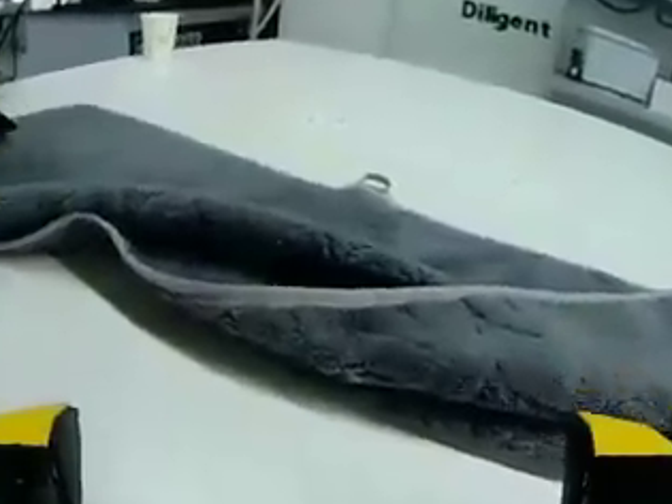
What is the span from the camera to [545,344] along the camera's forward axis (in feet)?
0.544

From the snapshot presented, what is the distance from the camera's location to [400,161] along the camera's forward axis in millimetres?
408

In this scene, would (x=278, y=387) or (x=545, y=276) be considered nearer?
(x=278, y=387)

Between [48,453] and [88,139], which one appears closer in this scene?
[48,453]

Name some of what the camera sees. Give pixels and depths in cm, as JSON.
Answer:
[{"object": "thick grey plush towel", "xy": [455, 321], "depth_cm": 17.6}]

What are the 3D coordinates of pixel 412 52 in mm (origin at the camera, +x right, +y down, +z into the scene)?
(473, -1176, 2478)

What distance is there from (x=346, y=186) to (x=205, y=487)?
0.245 m

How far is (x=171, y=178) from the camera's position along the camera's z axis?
1.007 ft

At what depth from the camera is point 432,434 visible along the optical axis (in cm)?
16.5

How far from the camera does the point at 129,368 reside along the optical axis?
0.556 feet

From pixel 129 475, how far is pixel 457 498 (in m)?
0.114

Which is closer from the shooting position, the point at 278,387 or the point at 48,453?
the point at 48,453

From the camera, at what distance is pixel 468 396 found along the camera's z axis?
0.509 ft

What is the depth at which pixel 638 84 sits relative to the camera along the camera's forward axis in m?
1.711

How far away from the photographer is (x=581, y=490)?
0.252ft

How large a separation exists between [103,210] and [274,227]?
0.086m

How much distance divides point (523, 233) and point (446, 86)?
548 mm

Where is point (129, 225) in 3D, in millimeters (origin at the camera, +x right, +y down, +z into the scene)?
(-98, -11, 198)
